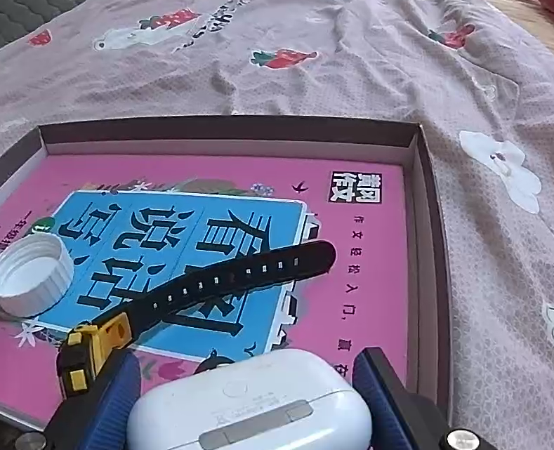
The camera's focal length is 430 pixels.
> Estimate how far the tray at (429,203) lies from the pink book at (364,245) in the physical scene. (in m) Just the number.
0.040
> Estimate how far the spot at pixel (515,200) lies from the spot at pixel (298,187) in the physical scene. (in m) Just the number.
0.141
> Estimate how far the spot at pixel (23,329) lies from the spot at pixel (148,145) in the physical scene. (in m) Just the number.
0.166
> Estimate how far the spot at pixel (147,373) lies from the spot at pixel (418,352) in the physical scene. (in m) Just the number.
0.113
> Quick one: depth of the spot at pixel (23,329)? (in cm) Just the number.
18.9
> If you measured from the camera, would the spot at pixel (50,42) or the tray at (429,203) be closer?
tray at (429,203)
